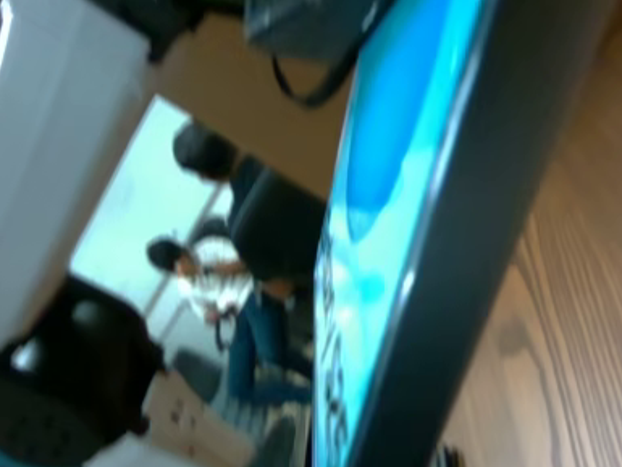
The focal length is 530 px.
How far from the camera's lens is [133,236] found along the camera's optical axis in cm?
290.3

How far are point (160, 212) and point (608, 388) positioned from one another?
2632mm

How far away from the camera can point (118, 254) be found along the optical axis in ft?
9.717

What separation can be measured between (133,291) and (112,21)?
305.0cm

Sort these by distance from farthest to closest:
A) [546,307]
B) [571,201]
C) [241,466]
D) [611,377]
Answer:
[571,201] > [546,307] > [611,377] > [241,466]

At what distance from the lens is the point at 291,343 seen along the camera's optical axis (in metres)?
2.481

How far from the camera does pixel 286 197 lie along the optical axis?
4.462 ft

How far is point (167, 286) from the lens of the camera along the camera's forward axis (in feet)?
9.876

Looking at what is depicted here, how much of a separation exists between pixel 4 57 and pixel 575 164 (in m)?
0.578

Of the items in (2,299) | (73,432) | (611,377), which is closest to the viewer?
(2,299)

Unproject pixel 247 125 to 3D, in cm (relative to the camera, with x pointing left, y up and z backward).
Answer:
(9.3, 16.1, -78.7)

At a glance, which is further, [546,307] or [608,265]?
[546,307]

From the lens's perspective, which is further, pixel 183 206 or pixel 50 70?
pixel 183 206

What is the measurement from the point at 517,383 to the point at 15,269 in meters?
0.455

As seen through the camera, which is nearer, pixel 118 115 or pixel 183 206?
pixel 118 115

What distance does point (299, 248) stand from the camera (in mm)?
1430

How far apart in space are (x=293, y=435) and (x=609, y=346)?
0.446 metres

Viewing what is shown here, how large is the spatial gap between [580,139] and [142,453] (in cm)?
56.8

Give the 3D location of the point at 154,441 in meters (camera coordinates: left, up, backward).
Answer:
(0.096, -0.129, -0.323)

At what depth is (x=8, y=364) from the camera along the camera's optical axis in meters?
0.267

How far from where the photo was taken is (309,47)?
0.305 ft

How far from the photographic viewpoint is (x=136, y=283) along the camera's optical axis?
3031mm

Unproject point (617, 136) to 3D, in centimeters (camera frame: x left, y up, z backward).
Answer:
(-33.3, 10.5, -55.6)
